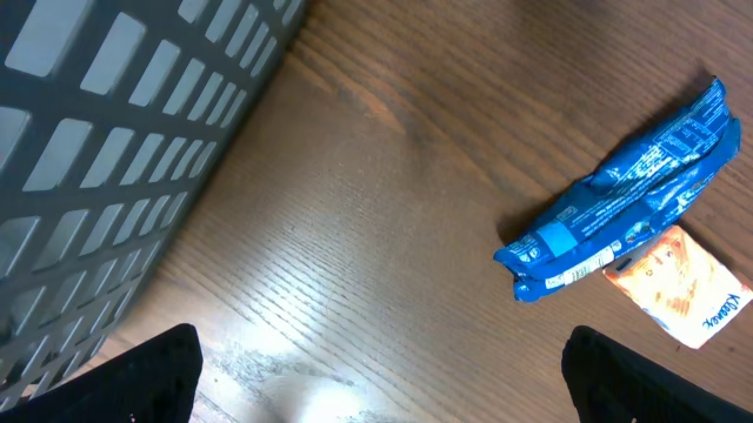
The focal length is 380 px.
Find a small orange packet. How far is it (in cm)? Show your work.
Pixel: (686, 289)
Endpoints: (639, 248), (724, 325)
Apparent size = sqrt((724 - 639)^2 + (325 - 248)^2) = 115 px
True size ≈ 7.7 cm
Depth = focal length * true size / apparent size = 380 * 7.7 / 115 = 25.4 cm
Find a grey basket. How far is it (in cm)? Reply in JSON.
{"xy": [134, 75], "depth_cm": 13.2}
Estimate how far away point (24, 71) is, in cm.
9.4
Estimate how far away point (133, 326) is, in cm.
29.8
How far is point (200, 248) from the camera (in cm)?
29.2
